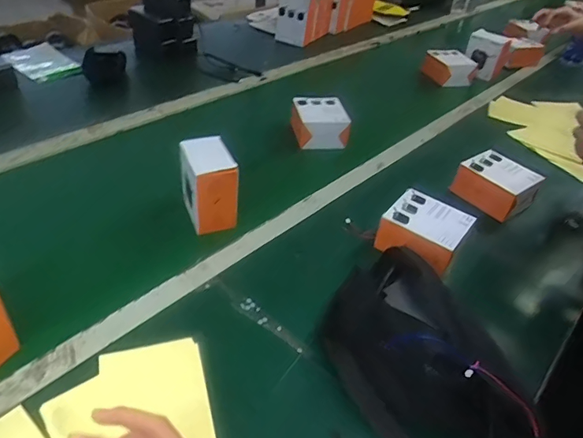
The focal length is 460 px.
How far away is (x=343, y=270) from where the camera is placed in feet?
2.28

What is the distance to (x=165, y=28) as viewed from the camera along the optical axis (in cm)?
120.1

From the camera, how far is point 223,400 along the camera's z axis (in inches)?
20.18

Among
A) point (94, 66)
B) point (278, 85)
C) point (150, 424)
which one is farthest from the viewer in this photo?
point (278, 85)

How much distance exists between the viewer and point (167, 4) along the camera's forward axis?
1180mm

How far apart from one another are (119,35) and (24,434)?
205.1cm

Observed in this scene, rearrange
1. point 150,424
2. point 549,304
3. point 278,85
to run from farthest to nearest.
point 278,85 > point 549,304 > point 150,424

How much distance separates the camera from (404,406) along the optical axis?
493mm

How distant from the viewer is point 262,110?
1.58 metres

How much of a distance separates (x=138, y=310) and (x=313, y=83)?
108.7 centimetres

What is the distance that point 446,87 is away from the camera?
1.23 m

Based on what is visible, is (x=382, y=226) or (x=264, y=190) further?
(x=264, y=190)

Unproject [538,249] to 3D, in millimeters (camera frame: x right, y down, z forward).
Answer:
(420, 52, 788)

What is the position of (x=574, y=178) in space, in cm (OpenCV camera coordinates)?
(54.1, -7.7, 88.4)

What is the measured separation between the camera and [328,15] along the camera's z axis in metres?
1.44

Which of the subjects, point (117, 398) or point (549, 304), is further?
point (549, 304)

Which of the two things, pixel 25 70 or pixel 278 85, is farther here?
pixel 278 85

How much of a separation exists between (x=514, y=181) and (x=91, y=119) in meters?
0.93

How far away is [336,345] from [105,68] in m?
0.89

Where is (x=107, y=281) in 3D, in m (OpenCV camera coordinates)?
(-0.398, 0.135, 0.993)

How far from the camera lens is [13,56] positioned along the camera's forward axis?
3.700 feet

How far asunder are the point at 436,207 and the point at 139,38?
3.032ft

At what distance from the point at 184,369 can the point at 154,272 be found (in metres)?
0.54
